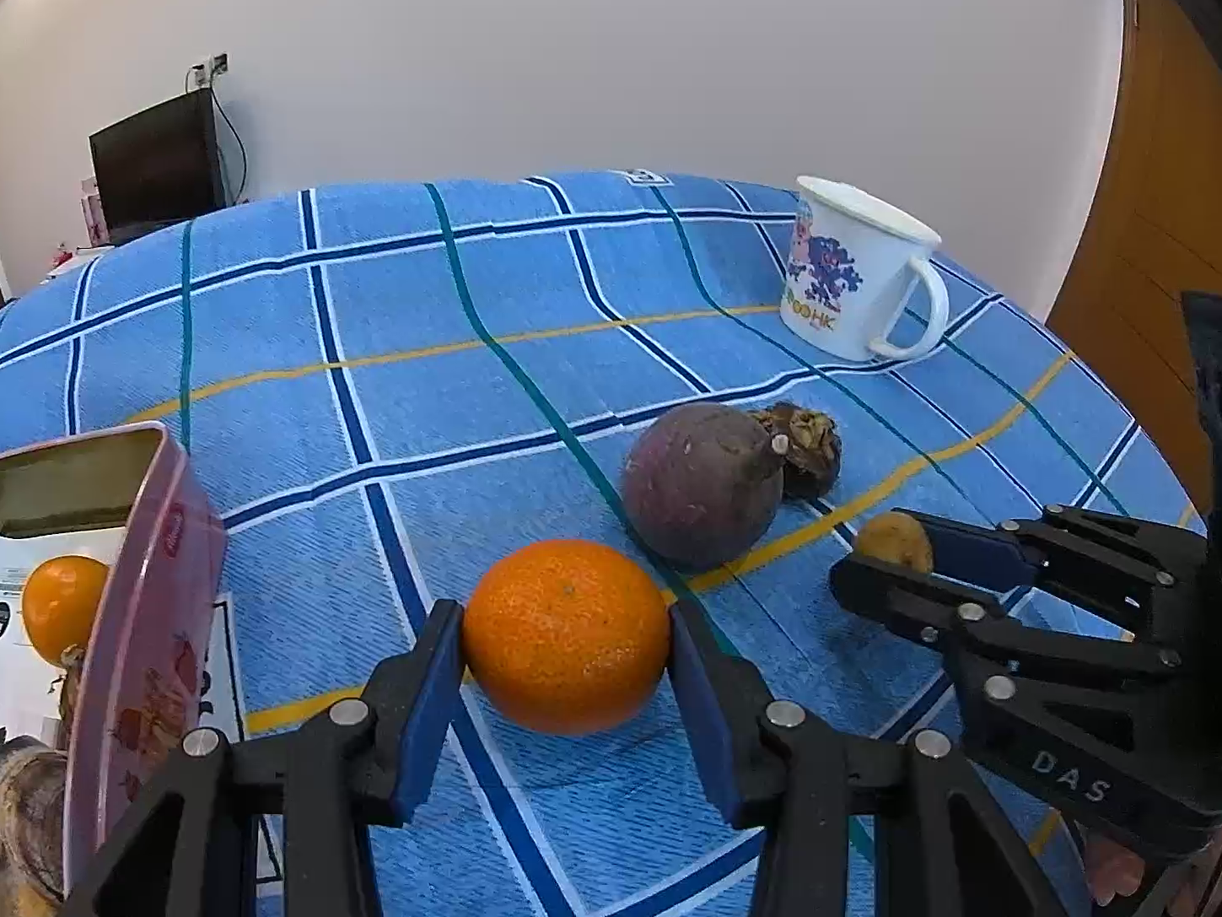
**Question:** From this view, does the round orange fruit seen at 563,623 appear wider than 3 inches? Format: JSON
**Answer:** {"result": false}

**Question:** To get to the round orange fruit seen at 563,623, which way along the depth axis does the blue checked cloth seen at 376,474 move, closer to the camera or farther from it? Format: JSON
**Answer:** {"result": "closer"}

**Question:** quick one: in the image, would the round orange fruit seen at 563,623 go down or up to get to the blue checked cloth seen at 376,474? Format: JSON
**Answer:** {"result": "up"}

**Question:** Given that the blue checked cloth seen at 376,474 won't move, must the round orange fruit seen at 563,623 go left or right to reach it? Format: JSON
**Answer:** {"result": "left"}

